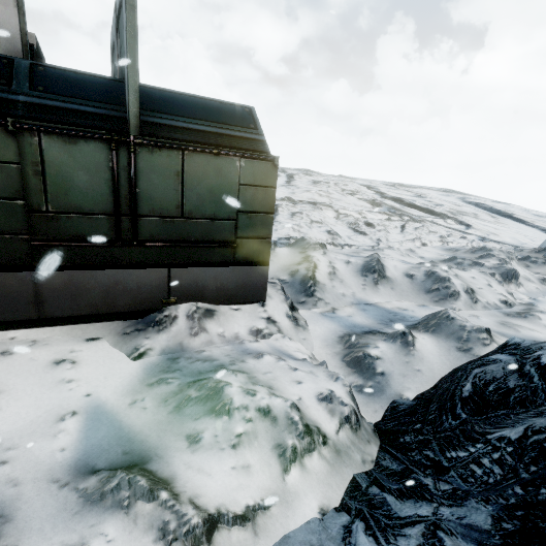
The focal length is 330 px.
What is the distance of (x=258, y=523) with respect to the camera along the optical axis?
251 cm

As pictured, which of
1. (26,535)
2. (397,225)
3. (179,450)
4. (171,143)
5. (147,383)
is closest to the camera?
(26,535)

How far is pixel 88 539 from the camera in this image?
2.11 meters

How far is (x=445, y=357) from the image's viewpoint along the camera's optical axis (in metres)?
5.30

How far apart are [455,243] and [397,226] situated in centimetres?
302

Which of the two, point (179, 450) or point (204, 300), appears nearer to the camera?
point (179, 450)

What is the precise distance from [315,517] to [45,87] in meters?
6.14

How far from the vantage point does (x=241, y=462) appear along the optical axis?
2835mm

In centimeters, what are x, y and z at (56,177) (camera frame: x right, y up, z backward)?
(-281, 124, -426)

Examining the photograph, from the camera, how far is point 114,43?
21.9ft

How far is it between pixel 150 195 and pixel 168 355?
2.36m

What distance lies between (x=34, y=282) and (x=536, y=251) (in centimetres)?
1939

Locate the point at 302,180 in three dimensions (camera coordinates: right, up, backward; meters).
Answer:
(2.53, 7.98, -29.27)

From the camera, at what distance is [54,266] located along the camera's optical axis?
4.48m

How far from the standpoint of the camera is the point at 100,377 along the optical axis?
412cm

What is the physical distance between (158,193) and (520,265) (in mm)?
14353

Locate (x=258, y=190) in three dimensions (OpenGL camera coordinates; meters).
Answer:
(-0.25, 1.37, -5.62)

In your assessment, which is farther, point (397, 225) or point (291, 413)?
point (397, 225)

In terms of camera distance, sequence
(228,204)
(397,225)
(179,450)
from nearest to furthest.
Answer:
(179,450), (228,204), (397,225)

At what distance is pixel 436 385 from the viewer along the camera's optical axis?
15.4ft

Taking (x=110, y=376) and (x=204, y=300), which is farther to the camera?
(x=204, y=300)

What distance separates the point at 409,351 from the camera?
530 cm

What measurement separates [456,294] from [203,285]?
6575mm
